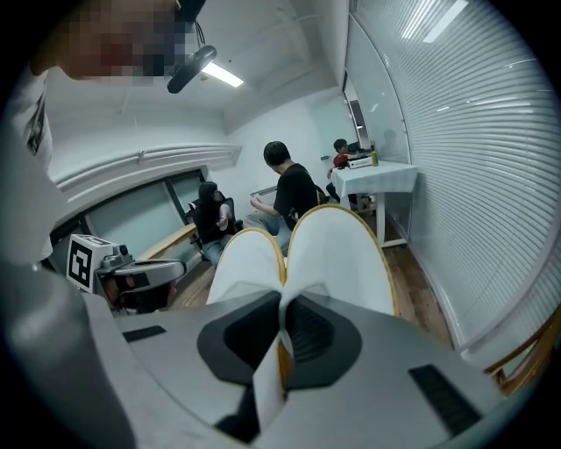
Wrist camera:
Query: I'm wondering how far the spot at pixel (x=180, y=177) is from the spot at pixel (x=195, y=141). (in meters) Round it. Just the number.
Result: 0.85
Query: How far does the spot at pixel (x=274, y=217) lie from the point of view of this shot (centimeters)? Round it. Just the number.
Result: 104
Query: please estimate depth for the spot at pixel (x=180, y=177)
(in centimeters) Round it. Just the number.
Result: 236
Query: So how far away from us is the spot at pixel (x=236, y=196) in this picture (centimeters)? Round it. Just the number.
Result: 370
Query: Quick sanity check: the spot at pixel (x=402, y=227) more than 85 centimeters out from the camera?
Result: yes
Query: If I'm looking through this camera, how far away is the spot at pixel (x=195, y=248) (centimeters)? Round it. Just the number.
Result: 260
